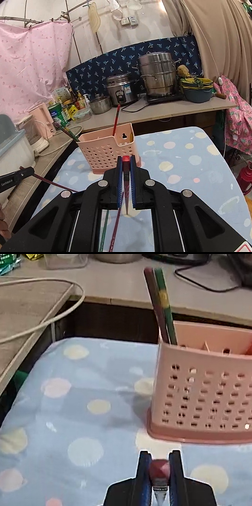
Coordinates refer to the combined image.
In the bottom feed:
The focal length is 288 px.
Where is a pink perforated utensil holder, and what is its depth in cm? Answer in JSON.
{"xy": [218, 392], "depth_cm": 33.2}
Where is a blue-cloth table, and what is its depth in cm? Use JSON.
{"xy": [75, 436], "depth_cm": 36.6}
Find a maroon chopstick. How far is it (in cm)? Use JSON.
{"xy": [160, 469], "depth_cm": 11.5}
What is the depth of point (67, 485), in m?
0.309
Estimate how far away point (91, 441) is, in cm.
36.5
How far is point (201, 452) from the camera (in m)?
0.375
